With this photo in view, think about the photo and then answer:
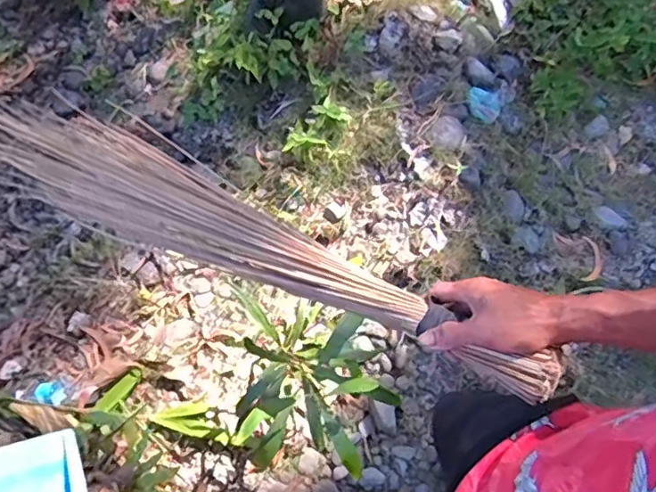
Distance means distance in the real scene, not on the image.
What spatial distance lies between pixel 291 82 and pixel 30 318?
2.835ft

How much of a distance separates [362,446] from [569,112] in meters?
0.94

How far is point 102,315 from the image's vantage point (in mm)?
1437

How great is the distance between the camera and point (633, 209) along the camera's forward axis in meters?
1.32

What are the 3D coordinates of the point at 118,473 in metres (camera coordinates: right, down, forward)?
(-0.371, 0.403, 1.037)

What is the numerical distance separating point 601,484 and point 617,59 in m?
1.34

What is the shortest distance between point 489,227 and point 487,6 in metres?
0.61

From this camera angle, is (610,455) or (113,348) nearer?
(610,455)

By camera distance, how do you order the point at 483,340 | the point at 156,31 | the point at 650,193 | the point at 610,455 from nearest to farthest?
the point at 610,455
the point at 483,340
the point at 650,193
the point at 156,31

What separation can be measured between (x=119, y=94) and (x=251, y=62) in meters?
0.51

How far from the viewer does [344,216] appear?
4.327ft

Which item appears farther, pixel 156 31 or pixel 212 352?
pixel 156 31

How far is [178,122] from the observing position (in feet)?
5.04

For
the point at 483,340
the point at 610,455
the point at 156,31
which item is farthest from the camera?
the point at 156,31

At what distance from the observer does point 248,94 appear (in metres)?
1.45

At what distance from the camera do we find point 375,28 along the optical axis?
139.8 cm

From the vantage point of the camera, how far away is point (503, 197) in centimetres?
128.8

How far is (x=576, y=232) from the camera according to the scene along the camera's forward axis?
1.30m

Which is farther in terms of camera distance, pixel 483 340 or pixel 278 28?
pixel 278 28

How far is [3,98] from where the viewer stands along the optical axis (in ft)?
5.51

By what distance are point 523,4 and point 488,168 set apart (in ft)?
1.60

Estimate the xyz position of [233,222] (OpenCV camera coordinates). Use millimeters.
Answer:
(-109, -27, 671)

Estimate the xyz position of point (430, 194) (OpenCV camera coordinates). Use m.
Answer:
(0.231, -0.116, 1.279)
